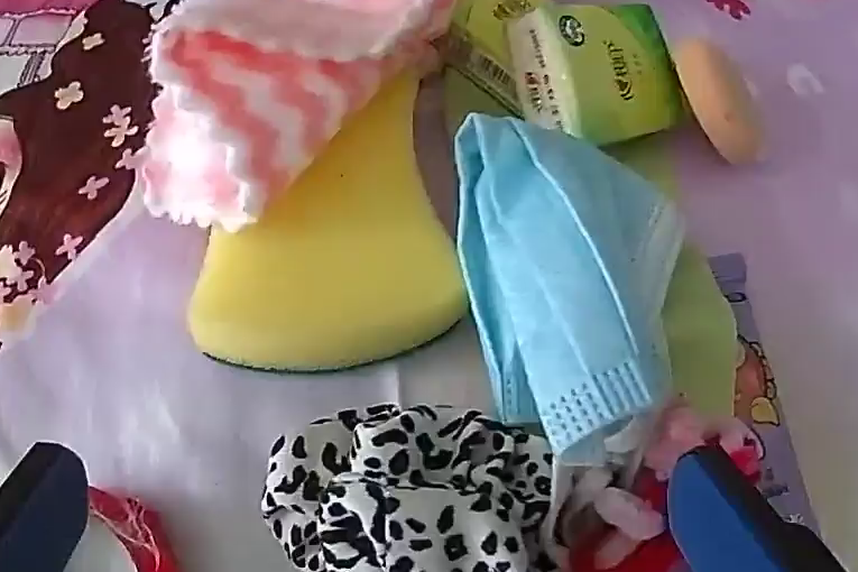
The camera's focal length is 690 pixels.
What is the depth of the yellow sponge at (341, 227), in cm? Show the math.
Physical span ≈ 6.4 cm
Edge pixels: (206, 257), (432, 208)
Span in the image = √((432 − 206)² + (257 − 208)²) = 231 px
Depth = focal length × physical span ÷ span in the image = 690 × 6.4 ÷ 231 = 19.1 cm
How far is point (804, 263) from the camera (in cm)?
21.6
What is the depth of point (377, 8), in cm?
19.3
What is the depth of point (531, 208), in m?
0.17
